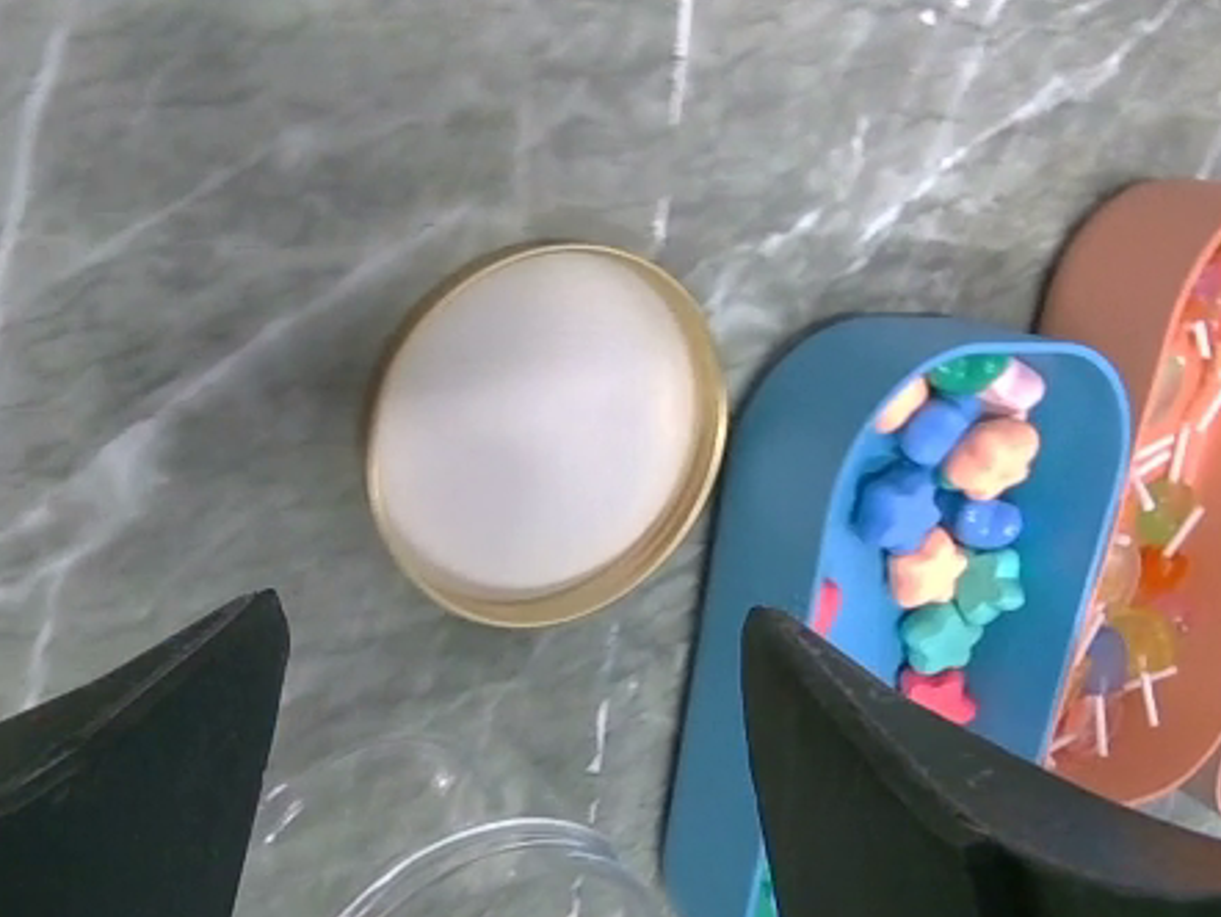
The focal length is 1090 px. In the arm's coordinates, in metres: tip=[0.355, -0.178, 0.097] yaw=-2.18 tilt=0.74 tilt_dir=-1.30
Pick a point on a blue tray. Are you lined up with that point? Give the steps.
Blue tray: pixel (805, 448)
Going straight down, the gripper lands at: (317, 462)
Offset right in the picture ≈ 0.099 m
Offset up in the picture ≈ -0.003 m
Picture right, in the arm's axes = (cos(yaw), sin(yaw)) = (cos(-2.18), sin(-2.18)) = (-0.572, -0.820)
Picture up, in the arm's axes = (-sin(yaw), cos(yaw)) = (0.820, -0.572)
Move = offset right × picture right + offset up × picture up = 0.099 × (-0.572, -0.820) + (-0.003) × (0.820, -0.572) = (-0.059, -0.079) m
New position = tip + move = (0.355, -0.178) + (-0.059, -0.079) = (0.296, -0.257) m
Length of the move = √((-0.059)² + (-0.079)²) = 0.099 m
Lined up (within 0.02 m)? 0.099 ≥ 0.02, so no
